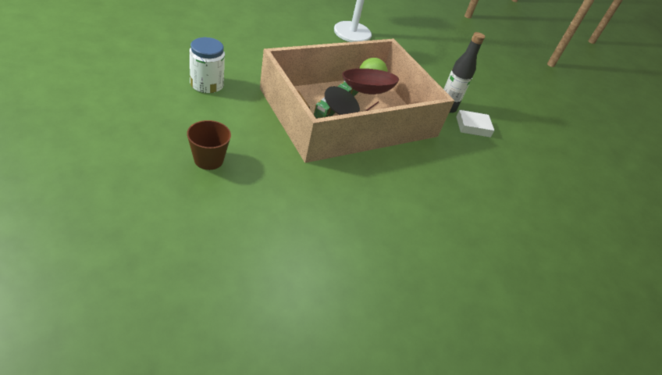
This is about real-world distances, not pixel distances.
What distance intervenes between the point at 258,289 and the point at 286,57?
643 millimetres

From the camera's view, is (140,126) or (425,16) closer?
(140,126)

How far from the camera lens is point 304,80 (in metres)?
1.309

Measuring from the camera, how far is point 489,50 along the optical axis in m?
1.706

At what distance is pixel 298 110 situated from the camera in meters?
1.079

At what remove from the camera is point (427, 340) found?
848 millimetres

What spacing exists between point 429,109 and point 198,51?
1.908 ft

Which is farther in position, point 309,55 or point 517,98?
point 517,98

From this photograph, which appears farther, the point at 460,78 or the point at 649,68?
the point at 649,68

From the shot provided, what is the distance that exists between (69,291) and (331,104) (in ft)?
2.324

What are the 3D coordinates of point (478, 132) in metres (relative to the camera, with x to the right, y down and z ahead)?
(0.412, -0.153, 1.314)

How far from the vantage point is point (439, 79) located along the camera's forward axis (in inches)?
58.84

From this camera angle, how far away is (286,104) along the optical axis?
113.7 cm

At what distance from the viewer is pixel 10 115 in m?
1.032

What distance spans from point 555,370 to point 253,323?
0.550m

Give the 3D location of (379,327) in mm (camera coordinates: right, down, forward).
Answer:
(86, 251, 846)

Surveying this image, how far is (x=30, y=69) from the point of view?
115.0 centimetres
